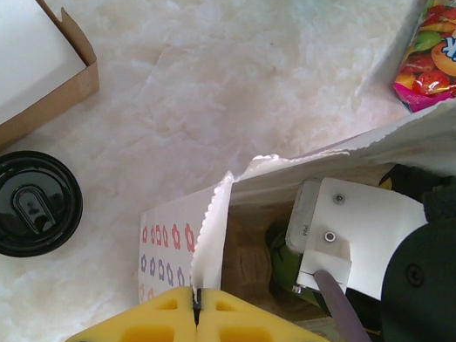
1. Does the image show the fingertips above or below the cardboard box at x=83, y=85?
below
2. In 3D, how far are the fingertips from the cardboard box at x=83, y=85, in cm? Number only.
27.8
